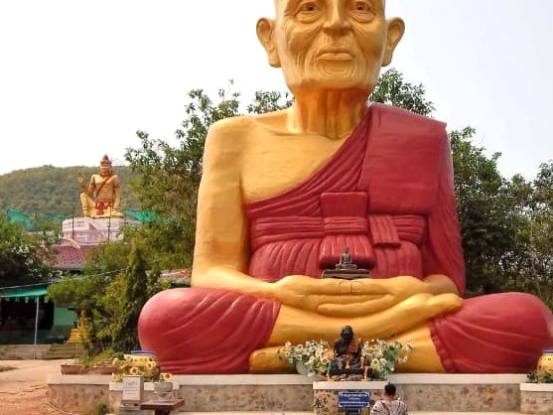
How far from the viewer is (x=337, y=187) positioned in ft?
36.5

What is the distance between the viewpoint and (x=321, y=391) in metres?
8.93

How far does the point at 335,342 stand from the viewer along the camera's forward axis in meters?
9.68

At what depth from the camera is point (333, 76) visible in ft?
36.1

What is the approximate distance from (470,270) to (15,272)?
1785 centimetres

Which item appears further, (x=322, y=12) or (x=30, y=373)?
(x=30, y=373)

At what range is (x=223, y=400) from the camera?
367 inches

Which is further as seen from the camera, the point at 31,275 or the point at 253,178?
the point at 31,275

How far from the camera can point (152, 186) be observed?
666 inches

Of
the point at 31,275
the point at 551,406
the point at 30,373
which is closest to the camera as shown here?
the point at 551,406

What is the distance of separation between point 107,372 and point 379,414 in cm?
499

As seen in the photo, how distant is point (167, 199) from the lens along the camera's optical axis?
660 inches

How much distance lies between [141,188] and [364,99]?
672cm

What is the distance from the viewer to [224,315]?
32.6 feet

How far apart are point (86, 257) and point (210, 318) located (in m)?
22.0

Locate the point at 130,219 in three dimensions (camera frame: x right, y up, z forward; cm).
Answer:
(-744, -63, 4550)

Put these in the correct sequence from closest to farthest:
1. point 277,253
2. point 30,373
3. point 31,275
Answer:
point 277,253 → point 30,373 → point 31,275

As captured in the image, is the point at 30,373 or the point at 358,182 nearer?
the point at 358,182

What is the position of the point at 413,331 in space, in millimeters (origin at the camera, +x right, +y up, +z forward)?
(1557, -1406, 9990)

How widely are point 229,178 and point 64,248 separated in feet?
90.0

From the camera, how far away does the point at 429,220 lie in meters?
11.4

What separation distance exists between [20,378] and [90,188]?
2988cm

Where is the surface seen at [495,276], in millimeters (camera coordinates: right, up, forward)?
(4227, -1330, 16855)
